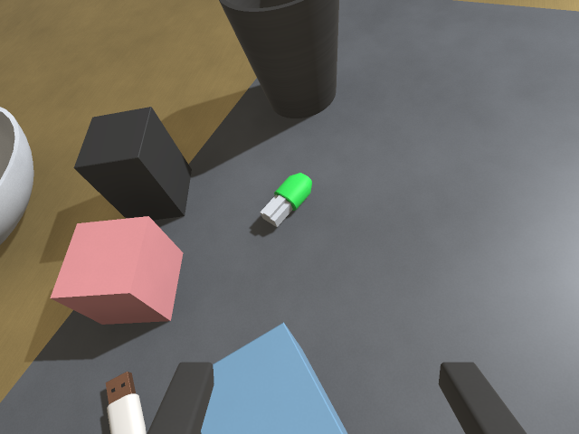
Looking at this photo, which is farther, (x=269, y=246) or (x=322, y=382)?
(x=269, y=246)

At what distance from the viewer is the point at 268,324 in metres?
0.200

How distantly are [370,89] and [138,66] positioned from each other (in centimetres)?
21.4

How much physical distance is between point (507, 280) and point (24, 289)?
278mm

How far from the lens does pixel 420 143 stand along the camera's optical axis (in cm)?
24.3

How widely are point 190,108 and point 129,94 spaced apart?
0.222 feet

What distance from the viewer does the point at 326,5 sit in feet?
0.690

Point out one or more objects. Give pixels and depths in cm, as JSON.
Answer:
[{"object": "cube", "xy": [119, 272], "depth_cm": 18.5}, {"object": "block", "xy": [269, 391], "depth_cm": 14.1}, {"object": "cup", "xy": [289, 51], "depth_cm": 22.3}, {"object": "plug", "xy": [287, 198], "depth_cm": 22.5}]

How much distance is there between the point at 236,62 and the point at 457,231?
8.93 inches

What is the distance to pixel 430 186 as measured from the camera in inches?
8.85

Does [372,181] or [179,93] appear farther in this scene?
[179,93]

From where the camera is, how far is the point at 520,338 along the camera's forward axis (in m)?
0.174

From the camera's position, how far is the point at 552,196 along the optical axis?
207 mm

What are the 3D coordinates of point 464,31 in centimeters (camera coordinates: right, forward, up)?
(13.1, 29.1, 13.9)

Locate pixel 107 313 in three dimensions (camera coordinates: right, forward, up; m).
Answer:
(-0.095, 0.202, -0.050)

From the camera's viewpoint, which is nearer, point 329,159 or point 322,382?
point 322,382

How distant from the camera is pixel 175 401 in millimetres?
98

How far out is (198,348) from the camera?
0.201m
